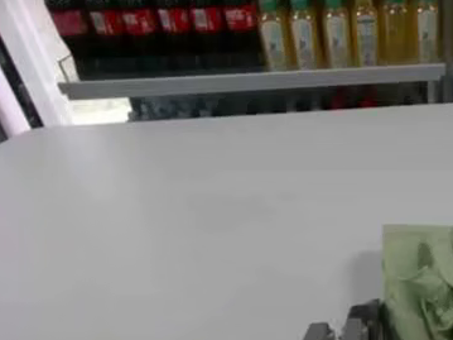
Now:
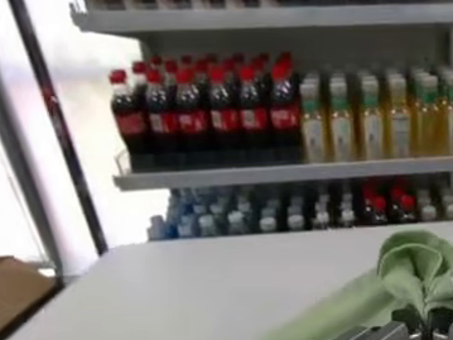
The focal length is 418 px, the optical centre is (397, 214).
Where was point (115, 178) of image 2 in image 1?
[61, 86]
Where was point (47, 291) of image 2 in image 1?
hidden
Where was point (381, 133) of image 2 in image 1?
[346, 37]
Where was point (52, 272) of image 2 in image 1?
hidden
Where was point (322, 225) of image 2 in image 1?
hidden
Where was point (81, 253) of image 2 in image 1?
hidden
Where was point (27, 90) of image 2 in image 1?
out of view
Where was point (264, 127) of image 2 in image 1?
[218, 28]
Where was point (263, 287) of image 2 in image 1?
[180, 163]
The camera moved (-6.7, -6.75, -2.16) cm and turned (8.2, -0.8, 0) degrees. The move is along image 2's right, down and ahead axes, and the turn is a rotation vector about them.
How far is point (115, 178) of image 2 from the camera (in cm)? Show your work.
Same point in image 1: (61, 86)
Lens distortion: too large to triangulate
Depth ≈ 99.5 cm
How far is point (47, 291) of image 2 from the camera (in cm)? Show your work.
Same point in image 1: hidden, so can't triangulate
Depth ≈ 168.7 cm
